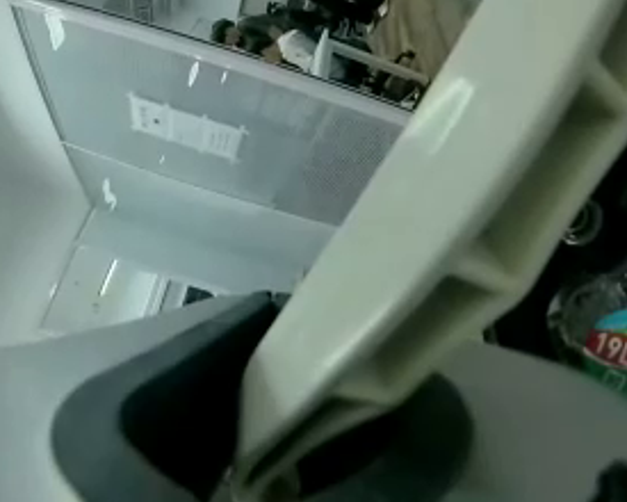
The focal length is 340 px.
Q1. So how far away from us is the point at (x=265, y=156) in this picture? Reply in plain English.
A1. Judging by eye, the point at (x=265, y=156) is 1.98 metres from the camera.

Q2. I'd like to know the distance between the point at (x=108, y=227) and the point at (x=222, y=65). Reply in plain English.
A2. The distance from the point at (x=108, y=227) to the point at (x=222, y=65) is 2.80 metres.

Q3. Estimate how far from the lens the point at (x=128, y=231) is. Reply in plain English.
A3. From where the picture was taken, the point at (x=128, y=231) is about 3.45 metres away.

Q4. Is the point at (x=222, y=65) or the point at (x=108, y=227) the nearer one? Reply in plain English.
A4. From the camera's viewpoint, the closer of the point at (x=222, y=65) and the point at (x=108, y=227) is the point at (x=222, y=65).

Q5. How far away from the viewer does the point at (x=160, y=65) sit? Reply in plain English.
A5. The point at (x=160, y=65) has a depth from the camera of 1.36 metres.

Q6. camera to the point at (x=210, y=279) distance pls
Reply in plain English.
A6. The point at (x=210, y=279) lies at roughly 3.64 metres from the camera.

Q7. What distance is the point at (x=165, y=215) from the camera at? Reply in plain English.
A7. The point at (x=165, y=215) lies at roughly 3.12 metres from the camera.

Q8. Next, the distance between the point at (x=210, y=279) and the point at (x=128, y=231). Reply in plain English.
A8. The distance separating the point at (x=210, y=279) and the point at (x=128, y=231) is roughly 1.02 metres.

